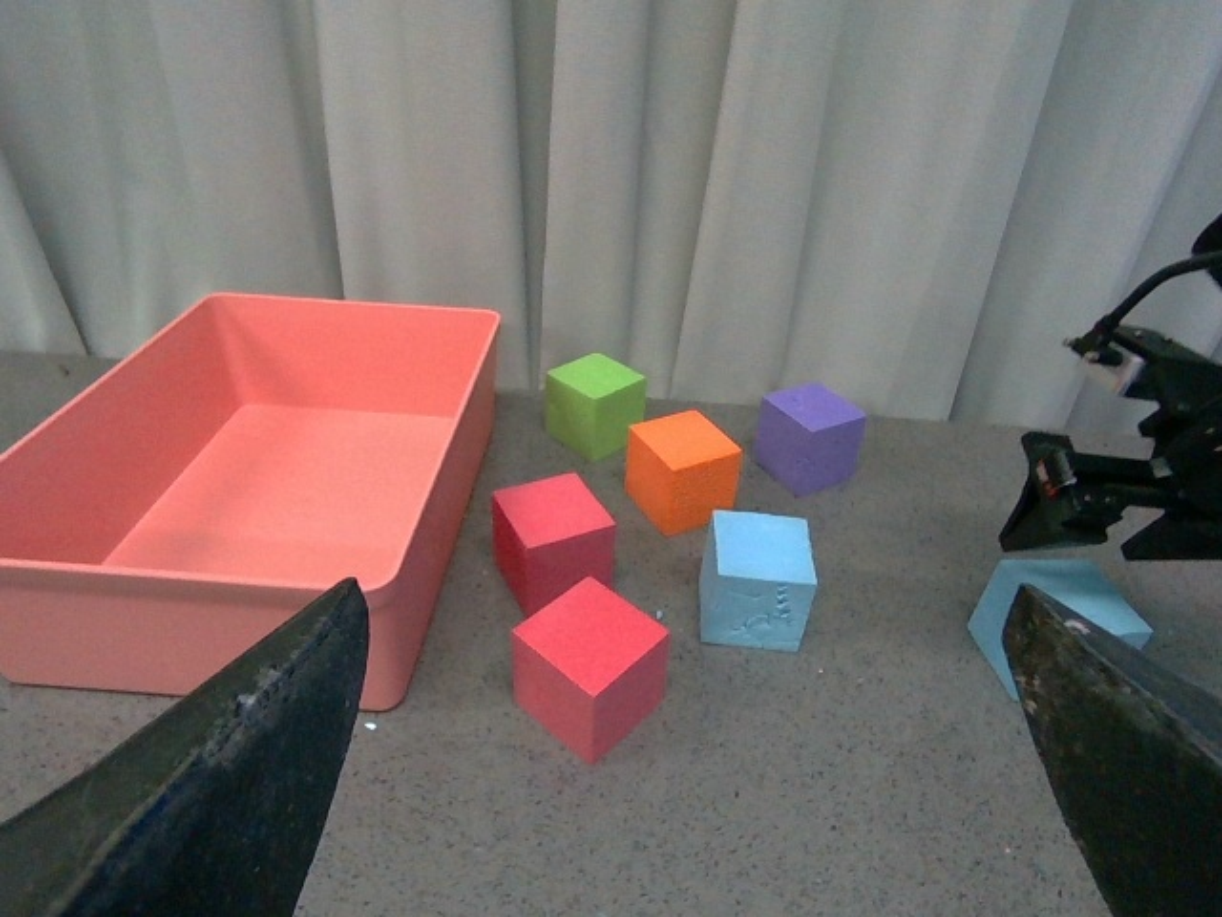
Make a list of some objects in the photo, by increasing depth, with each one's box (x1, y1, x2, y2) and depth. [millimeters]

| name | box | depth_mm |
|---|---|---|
| red cube | [512, 579, 670, 764] | 375 |
| light blue cube | [699, 510, 817, 651] | 436 |
| red cube | [493, 472, 617, 615] | 457 |
| orange cube | [626, 411, 743, 535] | 521 |
| purple cube | [754, 384, 865, 497] | 576 |
| green cube | [546, 353, 645, 460] | 604 |
| pink plastic bin | [0, 294, 498, 711] | 609 |

